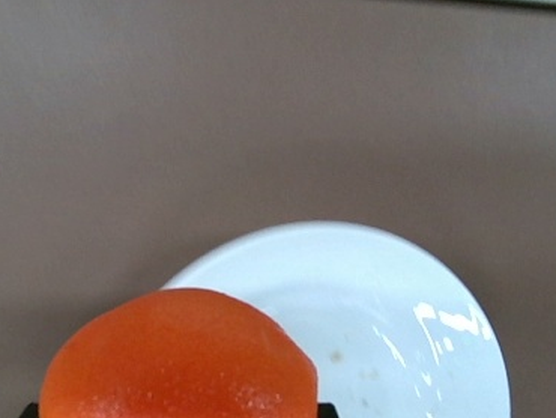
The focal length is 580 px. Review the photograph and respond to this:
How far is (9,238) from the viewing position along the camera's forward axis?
0.280 meters

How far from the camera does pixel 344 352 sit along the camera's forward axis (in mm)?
304

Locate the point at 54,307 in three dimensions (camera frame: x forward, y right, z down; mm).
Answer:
(289, -115, 51)

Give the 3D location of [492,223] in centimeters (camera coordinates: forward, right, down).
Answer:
(35.9, 12.6, 0.9)

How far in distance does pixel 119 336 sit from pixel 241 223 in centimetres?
17.5

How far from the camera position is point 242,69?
1.018ft

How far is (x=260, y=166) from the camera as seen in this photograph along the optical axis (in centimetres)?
31.6

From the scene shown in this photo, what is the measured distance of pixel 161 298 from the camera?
160mm

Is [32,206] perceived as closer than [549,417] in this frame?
Yes

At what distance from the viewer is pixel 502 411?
31.6 centimetres

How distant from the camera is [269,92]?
0.315 meters

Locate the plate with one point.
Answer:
(415, 354)

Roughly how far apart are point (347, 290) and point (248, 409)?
174 millimetres

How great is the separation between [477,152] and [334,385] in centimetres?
15.9

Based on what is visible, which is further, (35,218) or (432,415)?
(432,415)

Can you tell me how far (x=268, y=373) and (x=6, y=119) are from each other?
8.21 inches

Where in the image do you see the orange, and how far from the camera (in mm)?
(178, 412), 126 mm

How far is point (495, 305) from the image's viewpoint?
1.195 feet

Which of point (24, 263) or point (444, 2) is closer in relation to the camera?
point (24, 263)
